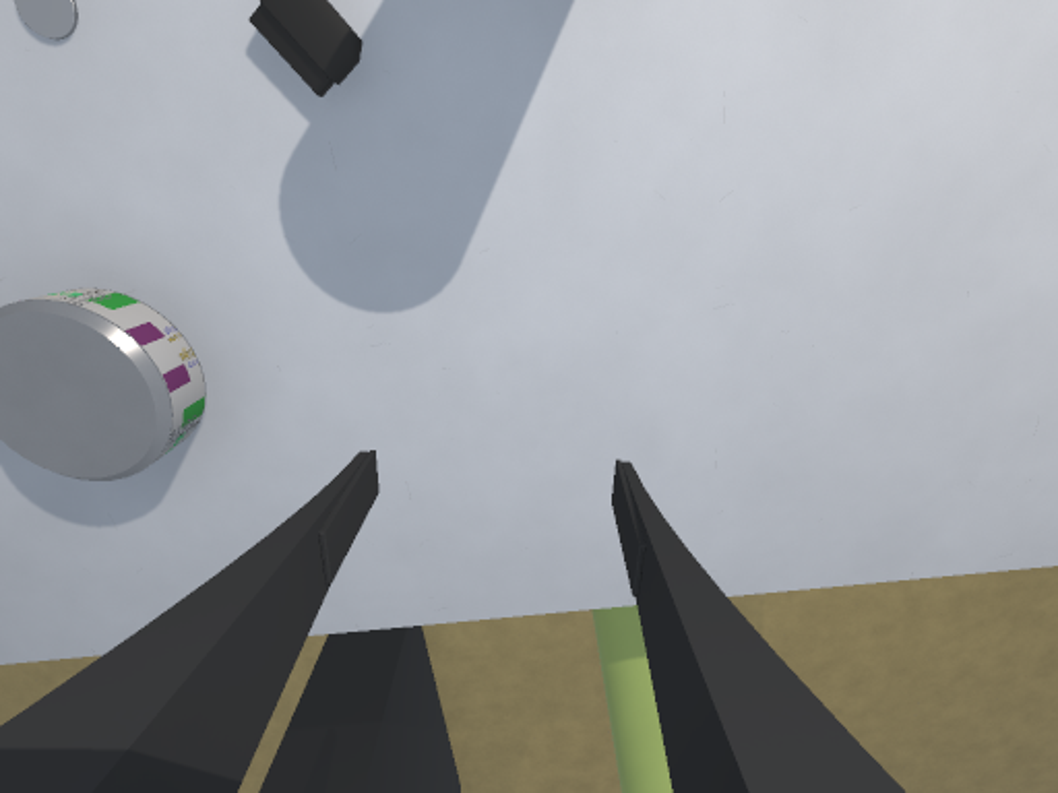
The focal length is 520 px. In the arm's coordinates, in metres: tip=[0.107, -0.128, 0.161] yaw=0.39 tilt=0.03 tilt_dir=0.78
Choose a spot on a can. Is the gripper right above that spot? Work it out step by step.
Can: pixel (96, 383)
Going straight down, the gripper lands at: (506, 365)
Error right in the image ~ -0.173 m
Error up in the image ~ -0.002 m
Image right, in the arm's axes = (cos(yaw), sin(yaw)) = (cos(0.39), sin(0.39)) = (0.925, 0.380)
Image up, in the arm's axes = (-sin(yaw), cos(yaw)) = (-0.380, 0.925)
Move = error right * image right + error up * image up = -0.173 * (0.925, 0.380) + (-0.002) * (-0.380, 0.925) = (-0.159, -0.068) m
Target = tip + move = (0.107, -0.128) + (-0.159, -0.068) = (-0.052, -0.196) m
Distance to move = sqrt((-0.159)**2 + (-0.068)**2) = 0.173 m
Lined up (within 0.02 m)? 0.173 >= 0.02, so no
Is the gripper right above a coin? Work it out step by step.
Coin: pixel (50, 17)
Going straight down, the gripper lands at: (506, 365)
Error right in the image ~ -0.177 m
Error up in the image ~ 0.137 m
Image right, in the arm's axes = (cos(yaw), sin(yaw)) = (cos(0.39), sin(0.39)) = (0.925, 0.380)
Image up, in the arm's axes = (-sin(yaw), cos(yaw)) = (-0.380, 0.925)
Move = error right * image right + error up * image up = -0.177 * (0.925, 0.380) + 0.137 * (-0.380, 0.925) = (-0.216, 0.059) m
Target = tip + move = (0.107, -0.128) + (-0.216, 0.059) = (-0.109, -0.069) m
Distance to move = sqrt((-0.216)**2 + 0.059**2) = 0.224 m
Lined up (within 0.02 m)? 0.224 >= 0.02, so no
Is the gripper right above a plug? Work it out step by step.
Plug: pixel (310, 40)
Going straight down, the gripper lands at: (506, 365)
Error right in the image ~ -0.075 m
Error up in the image ~ 0.130 m
Image right, in the arm's axes = (cos(yaw), sin(yaw)) = (cos(0.39), sin(0.39)) = (0.925, 0.380)
Image up, in the arm's axes = (-sin(yaw), cos(yaw)) = (-0.380, 0.925)
Move = error right * image right + error up * image up = -0.075 * (0.925, 0.380) + 0.130 * (-0.380, 0.925) = (-0.119, 0.092) m
Target = tip + move = (0.107, -0.128) + (-0.119, 0.092) = (-0.012, -0.036) m
Distance to move = sqrt((-0.119)**2 + 0.092**2) = 0.150 m
Lined up (within 0.02 m)? 0.150 >= 0.02, so no
